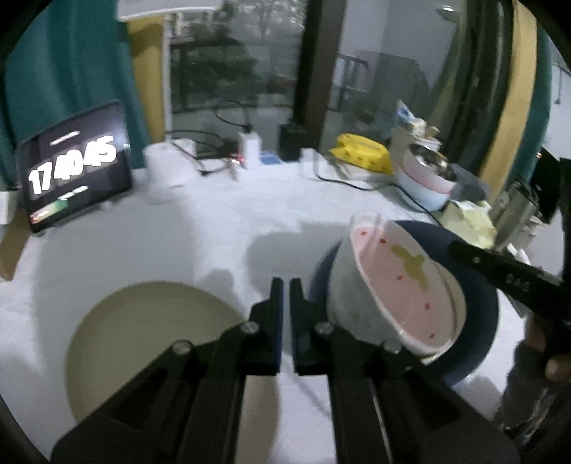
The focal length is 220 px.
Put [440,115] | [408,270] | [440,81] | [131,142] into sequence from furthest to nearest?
[440,115], [440,81], [131,142], [408,270]

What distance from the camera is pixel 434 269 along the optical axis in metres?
0.155

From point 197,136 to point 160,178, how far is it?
233 mm

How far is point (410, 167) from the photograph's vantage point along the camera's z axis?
1.075ft

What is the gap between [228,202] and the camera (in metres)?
0.334

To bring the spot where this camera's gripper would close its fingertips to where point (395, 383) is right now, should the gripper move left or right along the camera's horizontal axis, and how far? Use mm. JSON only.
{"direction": "right", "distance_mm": 35}

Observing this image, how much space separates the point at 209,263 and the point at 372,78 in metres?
0.650

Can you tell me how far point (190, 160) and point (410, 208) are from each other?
41.8 cm

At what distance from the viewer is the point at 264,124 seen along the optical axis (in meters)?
0.542

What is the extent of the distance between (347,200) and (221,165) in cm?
24.7

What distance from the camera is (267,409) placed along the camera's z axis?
0.391 ft

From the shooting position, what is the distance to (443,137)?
817 mm

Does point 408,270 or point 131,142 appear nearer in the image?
point 408,270

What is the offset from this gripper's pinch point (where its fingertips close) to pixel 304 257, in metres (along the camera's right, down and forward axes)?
(0.026, -0.002, 0.142)

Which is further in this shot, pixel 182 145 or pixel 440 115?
pixel 440 115

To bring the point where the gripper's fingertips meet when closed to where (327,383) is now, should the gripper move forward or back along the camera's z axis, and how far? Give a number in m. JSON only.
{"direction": "forward", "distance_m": 0.032}

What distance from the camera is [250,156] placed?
352 millimetres

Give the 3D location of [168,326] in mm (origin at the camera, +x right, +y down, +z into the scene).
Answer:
(-107, 89, 171)

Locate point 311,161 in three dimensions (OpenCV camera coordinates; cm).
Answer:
(5.5, -13.8, 41.6)

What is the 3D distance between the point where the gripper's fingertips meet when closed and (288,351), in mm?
93

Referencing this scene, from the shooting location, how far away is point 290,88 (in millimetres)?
489

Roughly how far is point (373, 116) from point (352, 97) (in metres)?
0.122

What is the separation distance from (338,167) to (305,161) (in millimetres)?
81

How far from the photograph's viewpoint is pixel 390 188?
16.62 inches

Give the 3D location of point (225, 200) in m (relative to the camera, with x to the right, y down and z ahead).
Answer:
(-0.092, -0.048, 0.337)

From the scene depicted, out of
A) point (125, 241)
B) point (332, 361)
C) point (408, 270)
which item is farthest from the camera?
point (125, 241)
